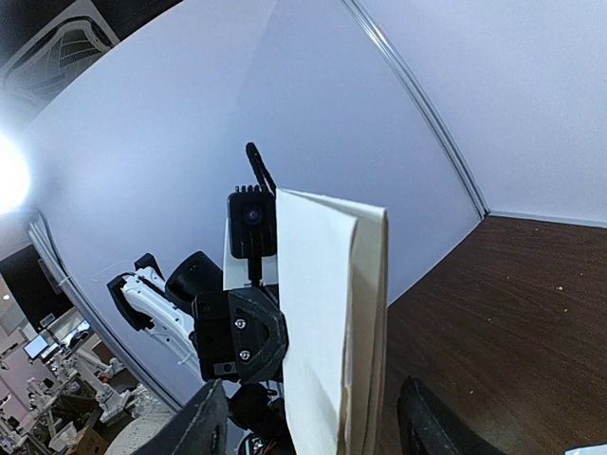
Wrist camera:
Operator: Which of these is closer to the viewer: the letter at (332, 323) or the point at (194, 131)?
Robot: The letter at (332, 323).
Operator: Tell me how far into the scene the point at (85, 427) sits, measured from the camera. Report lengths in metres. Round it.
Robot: 2.11m.
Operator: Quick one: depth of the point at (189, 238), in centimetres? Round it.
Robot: 69cm.
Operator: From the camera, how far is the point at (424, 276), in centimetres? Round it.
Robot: 76cm.
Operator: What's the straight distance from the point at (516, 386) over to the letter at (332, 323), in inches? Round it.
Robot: 17in.
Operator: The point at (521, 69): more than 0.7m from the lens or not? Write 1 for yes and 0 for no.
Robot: 0
